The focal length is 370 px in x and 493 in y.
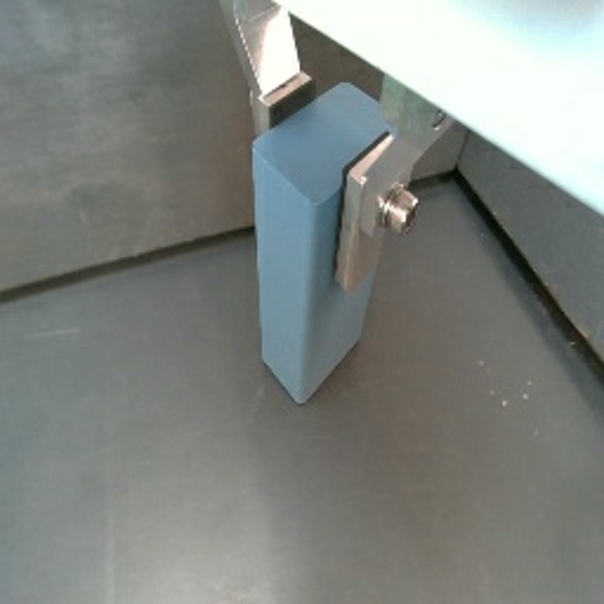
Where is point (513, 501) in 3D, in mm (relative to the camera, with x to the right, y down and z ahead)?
(99, 67, 167)

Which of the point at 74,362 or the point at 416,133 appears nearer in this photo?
the point at 416,133

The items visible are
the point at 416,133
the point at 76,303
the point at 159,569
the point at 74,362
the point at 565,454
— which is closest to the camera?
the point at 416,133

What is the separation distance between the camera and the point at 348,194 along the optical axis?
122 mm

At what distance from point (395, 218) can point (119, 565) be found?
15.2 centimetres

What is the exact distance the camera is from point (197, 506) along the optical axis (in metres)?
0.17

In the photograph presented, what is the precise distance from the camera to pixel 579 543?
0.16 meters

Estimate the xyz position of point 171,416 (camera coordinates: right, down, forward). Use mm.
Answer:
(-63, 43, 187)

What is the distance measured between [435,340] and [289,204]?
0.12m

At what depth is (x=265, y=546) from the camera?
15.8 centimetres

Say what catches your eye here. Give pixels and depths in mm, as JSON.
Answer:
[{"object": "light-blue block", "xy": [307, 248], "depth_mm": 131}]

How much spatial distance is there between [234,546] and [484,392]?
0.14 m

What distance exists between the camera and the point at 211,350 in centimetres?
20.7

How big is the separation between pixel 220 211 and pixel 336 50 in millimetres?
110

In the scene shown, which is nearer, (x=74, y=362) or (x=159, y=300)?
(x=74, y=362)

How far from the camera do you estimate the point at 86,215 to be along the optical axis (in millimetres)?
222

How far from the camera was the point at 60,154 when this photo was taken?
215 millimetres

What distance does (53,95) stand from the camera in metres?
0.21
